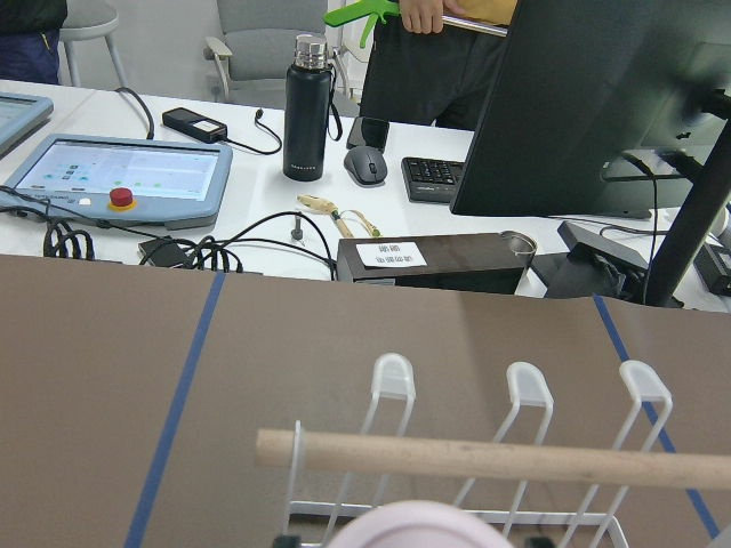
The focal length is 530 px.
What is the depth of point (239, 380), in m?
0.431
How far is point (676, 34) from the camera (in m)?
0.528
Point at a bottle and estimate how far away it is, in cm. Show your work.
Pixel: (308, 74)
Endpoints: (299, 179), (312, 36)
Size in pixels = sqrt((312 - 299)^2 + (179 - 36)^2) = 144 px
Actual size: about 22.7 cm
Depth = focal length * actual size / size in pixels = 530 * 22.7 / 144 = 83.5 cm
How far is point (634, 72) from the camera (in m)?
0.544
